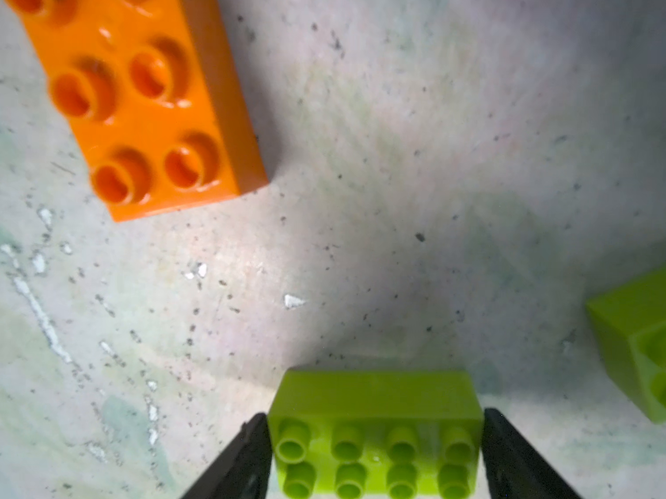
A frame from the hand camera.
Which one's nearer, the spot at column 35, row 159 or the spot at column 641, row 73?
spot at column 641, row 73

How far do you reckon the spot at column 576, row 451 is from the spot at column 500, row 236 (meters)?
0.087

What's the spatial distance between the spot at column 125, row 329 and the spot at column 641, row 73 (meters)?
0.166

Depth-wise, the spot at column 576, row 451 or the spot at column 56, row 448: which comes first?
spot at column 576, row 451

Does the spot at column 500, row 236 or the spot at column 125, row 329 sit farther from the camera?
spot at column 125, row 329

